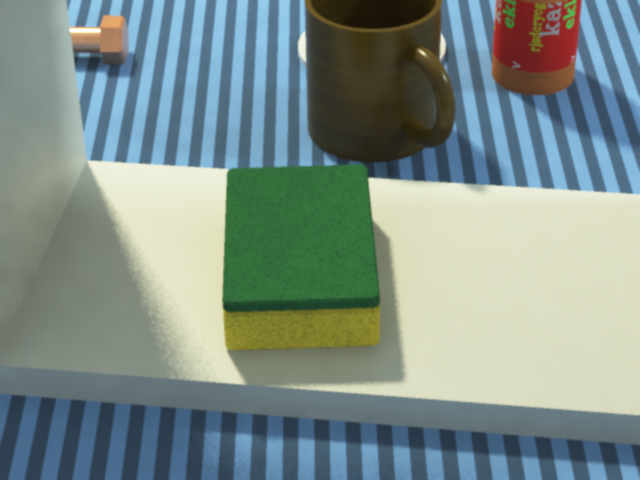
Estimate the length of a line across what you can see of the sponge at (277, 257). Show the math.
Physical span ≈ 6.7 cm
Edge pixels: (224, 259), (375, 255)
Span in the image = √((375 − 224)² + (259 − 255)²) = 151 px
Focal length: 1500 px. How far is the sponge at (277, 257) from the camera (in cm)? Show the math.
Depth = focal length × physical span ÷ span in the image = 1500 × 6.7 ÷ 151 = 66.6 cm
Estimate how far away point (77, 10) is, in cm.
95.8
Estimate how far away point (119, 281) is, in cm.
70.5
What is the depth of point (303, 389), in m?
0.644
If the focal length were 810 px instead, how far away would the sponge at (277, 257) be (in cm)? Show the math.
Depth = focal length × physical span ÷ span in the image = 810 × 6.7 ÷ 151 = 35.9 cm
